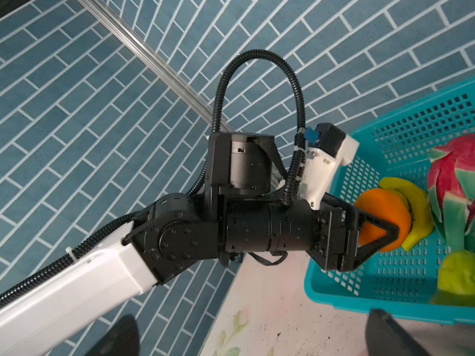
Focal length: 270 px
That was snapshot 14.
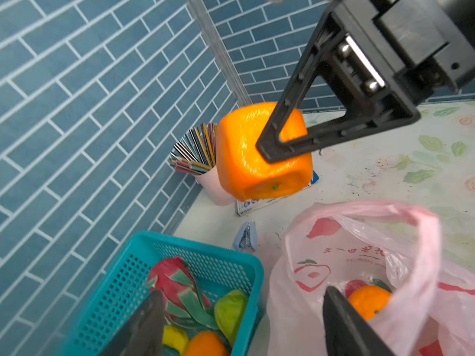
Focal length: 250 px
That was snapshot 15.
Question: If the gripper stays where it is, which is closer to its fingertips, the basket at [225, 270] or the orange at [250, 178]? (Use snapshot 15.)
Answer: the orange

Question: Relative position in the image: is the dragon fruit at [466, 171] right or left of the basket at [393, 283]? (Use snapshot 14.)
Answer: right

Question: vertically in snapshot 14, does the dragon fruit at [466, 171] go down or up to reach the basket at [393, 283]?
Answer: down

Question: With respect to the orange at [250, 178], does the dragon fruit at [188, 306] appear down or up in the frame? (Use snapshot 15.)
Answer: down

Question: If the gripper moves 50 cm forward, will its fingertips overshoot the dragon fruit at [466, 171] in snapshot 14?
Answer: yes

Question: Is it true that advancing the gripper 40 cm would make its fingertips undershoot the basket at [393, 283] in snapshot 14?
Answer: no

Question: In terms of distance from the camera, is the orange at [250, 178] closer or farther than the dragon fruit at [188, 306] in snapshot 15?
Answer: closer

